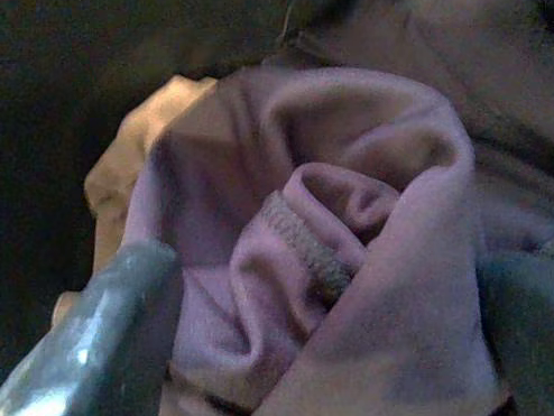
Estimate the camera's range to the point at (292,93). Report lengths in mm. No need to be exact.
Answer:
120 mm
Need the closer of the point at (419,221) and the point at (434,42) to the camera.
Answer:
the point at (419,221)
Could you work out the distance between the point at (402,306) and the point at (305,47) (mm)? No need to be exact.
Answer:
127 mm
